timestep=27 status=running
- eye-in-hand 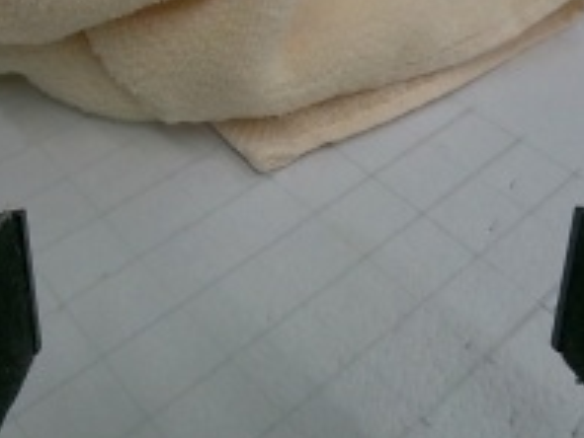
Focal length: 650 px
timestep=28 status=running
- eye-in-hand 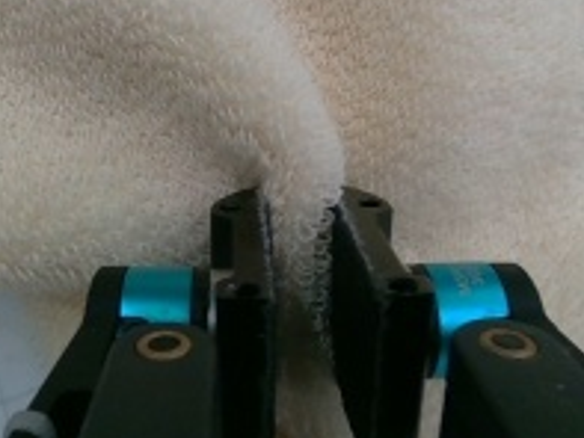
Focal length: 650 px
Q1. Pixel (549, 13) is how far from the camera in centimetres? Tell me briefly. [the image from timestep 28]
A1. I'd estimate 14.2 centimetres.

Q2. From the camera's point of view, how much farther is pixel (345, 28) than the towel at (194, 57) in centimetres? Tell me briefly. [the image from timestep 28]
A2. Depth difference is 2.6 centimetres.

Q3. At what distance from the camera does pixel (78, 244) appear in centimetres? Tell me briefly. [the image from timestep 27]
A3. It's about 17.2 centimetres away.

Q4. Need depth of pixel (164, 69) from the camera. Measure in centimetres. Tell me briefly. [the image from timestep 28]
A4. Its depth is about 11.0 centimetres.

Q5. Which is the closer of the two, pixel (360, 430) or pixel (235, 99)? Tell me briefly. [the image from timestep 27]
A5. Pixel (360, 430).

